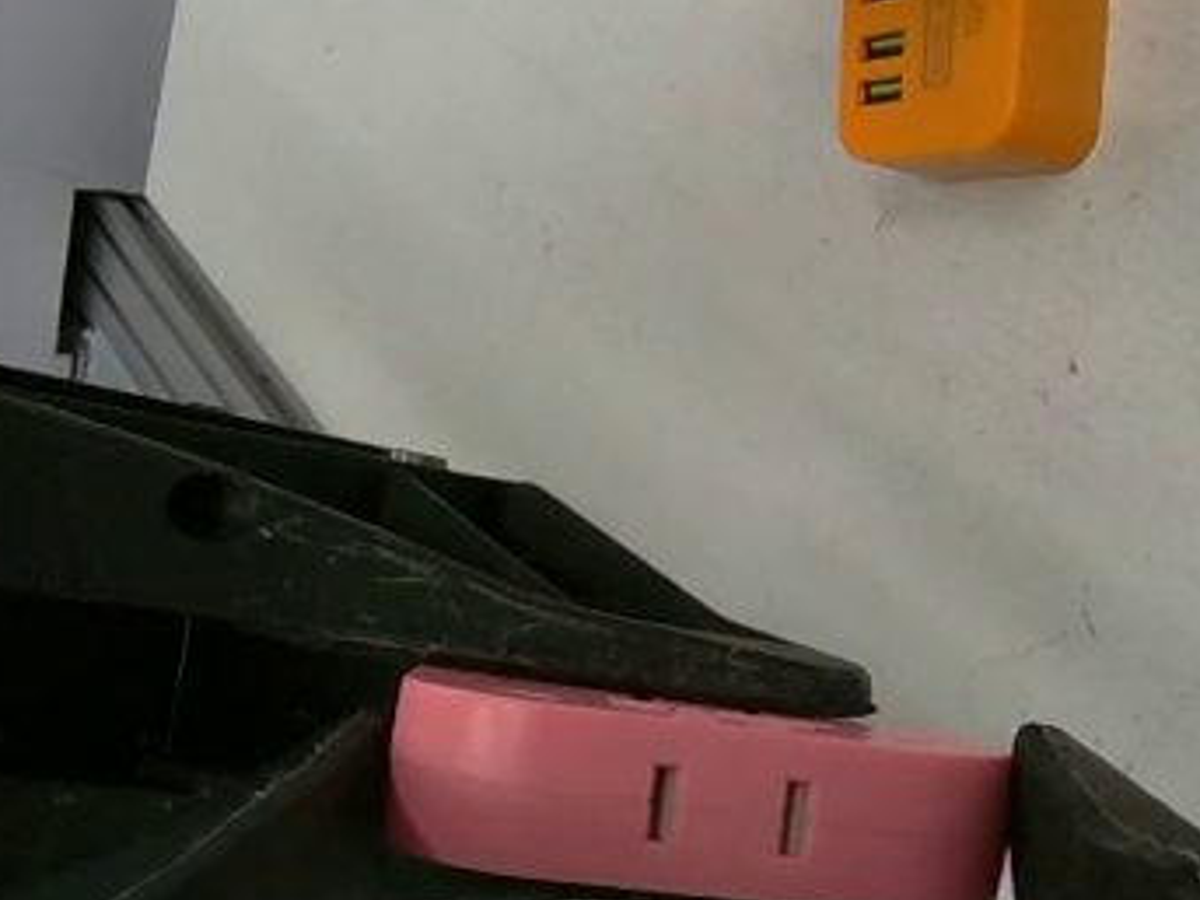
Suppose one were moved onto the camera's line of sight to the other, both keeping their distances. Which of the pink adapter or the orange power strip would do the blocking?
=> the pink adapter
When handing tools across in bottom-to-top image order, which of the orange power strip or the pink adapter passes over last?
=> the orange power strip
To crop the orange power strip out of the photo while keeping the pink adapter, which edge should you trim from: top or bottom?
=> top
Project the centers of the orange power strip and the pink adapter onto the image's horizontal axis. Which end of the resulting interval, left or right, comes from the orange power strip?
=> right
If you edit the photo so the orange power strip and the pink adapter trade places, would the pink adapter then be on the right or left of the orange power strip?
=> right
